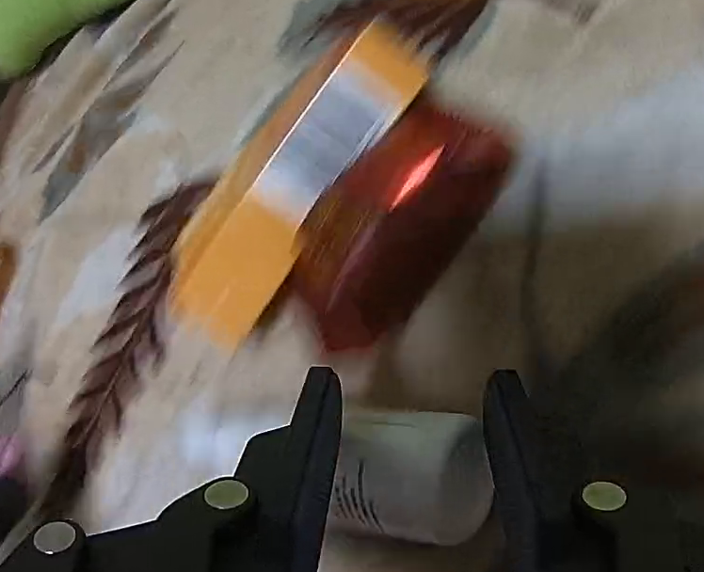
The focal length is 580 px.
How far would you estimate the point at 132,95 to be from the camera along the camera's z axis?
33.6cm

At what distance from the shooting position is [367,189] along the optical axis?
141mm

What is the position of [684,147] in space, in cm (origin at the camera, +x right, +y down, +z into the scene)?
(8.0, -3.2, 12.0)

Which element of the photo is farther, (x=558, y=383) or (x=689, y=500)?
(x=558, y=383)

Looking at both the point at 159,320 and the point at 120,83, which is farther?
the point at 120,83

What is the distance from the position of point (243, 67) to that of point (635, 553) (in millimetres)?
264

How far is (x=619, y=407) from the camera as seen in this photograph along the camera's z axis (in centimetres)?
11.3

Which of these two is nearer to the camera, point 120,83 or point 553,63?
point 553,63

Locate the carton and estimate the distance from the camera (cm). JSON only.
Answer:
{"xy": [296, 187], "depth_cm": 16.1}

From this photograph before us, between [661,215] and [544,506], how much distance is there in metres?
0.079

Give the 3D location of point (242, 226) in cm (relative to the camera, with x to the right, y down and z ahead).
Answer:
(-3.2, -1.7, 16.5)

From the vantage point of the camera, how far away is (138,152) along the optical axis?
0.935 ft

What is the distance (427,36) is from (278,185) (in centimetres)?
8.3

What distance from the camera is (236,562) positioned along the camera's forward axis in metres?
0.072

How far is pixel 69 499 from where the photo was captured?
0.777ft

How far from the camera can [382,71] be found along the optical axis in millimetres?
154

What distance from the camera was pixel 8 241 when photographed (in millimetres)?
399

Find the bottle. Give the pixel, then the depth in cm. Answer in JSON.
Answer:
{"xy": [408, 483], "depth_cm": 11.3}

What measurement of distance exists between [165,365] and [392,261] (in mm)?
125
